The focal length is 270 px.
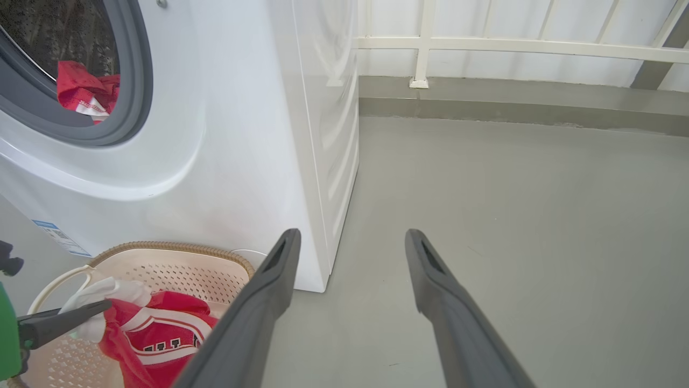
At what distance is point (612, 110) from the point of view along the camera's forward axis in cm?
86.9

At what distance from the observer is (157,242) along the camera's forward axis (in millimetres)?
439

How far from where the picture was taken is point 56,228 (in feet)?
1.685

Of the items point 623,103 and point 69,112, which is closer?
point 69,112

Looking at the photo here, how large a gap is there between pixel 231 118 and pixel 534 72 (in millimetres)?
1332

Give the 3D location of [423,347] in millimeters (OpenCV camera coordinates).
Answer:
(136, 223, 442)

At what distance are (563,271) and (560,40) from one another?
2.991ft

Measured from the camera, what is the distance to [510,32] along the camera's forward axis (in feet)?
3.097

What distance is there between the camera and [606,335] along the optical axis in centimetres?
43.3

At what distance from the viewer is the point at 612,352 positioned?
41.3 centimetres

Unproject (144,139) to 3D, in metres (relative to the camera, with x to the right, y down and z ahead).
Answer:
(-0.252, -0.096, 0.330)

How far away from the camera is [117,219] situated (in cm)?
43.8

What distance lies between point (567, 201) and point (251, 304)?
854 millimetres

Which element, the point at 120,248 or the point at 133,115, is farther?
the point at 120,248

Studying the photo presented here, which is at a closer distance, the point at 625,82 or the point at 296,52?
the point at 296,52

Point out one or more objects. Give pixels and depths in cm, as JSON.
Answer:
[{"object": "blue label", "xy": [54, 235], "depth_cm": 54.0}]

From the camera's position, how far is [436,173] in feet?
2.571

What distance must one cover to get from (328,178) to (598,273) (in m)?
0.584
